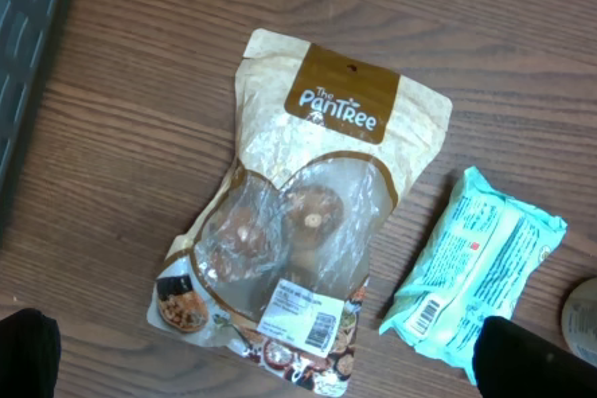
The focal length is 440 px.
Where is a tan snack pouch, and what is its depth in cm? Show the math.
Location: (258, 289)
Opposite edges: (242, 356), (358, 60)
Apparent size = √((358 - 242)² + (356 - 60)²) = 318 px
True size ≈ 21.9 cm
Distance = focal length × true size / apparent size = 440 × 21.9 / 318 = 30.3 cm
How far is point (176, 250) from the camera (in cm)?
29.4
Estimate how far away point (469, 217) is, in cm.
28.7
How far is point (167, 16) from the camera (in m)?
0.326
